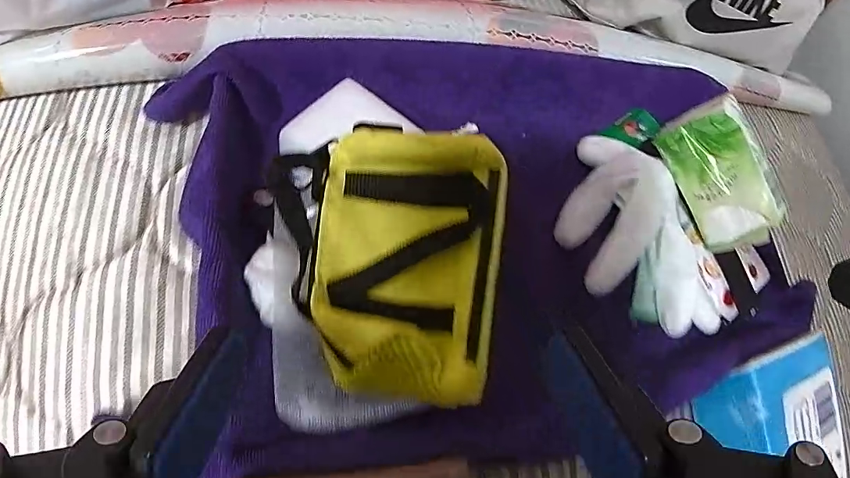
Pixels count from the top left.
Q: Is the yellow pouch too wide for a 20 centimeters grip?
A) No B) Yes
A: A) No
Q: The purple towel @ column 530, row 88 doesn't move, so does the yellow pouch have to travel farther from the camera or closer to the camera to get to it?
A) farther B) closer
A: A) farther
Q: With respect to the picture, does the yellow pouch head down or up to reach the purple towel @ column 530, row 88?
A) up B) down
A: A) up
